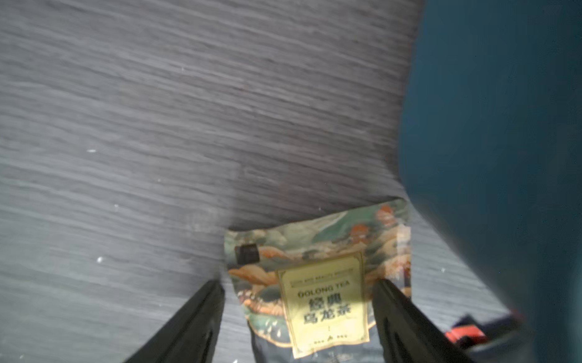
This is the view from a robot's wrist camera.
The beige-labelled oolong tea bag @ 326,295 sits 88 mm from the camera.
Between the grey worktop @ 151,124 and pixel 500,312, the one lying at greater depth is pixel 500,312.
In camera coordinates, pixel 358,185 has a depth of 83 mm.
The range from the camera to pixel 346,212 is 85 mm.
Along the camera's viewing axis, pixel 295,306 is 88 mm out.
